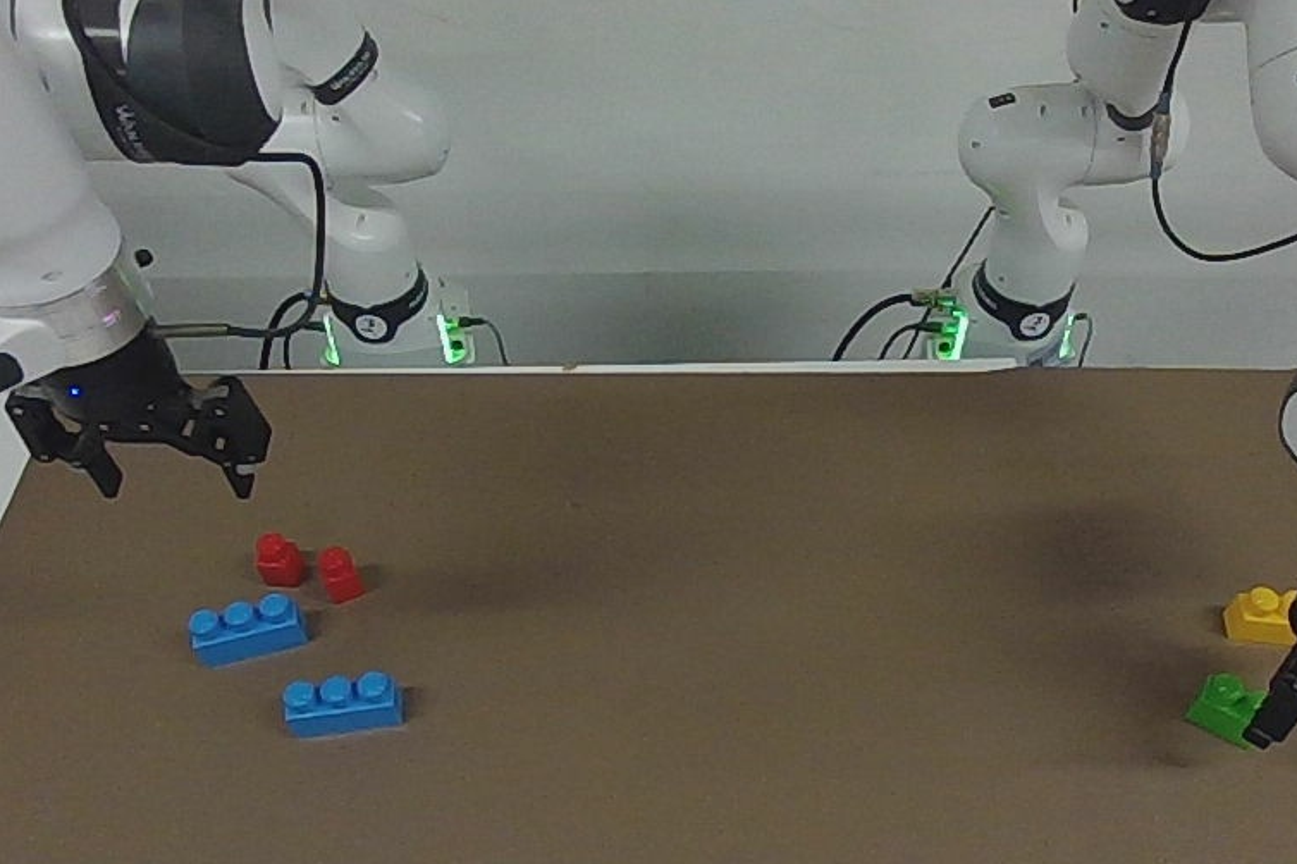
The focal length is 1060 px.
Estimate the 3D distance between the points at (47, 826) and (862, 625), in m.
0.75
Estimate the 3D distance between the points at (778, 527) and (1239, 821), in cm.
51.0
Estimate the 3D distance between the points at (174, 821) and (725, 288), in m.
1.36
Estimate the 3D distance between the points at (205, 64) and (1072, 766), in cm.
84.3
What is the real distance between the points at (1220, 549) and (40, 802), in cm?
115.1
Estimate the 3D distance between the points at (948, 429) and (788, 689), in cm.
39.4
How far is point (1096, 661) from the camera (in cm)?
101.9
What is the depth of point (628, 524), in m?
1.11
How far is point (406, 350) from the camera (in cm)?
132.8
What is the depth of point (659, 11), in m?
1.53
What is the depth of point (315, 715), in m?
0.94
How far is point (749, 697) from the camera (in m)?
0.99
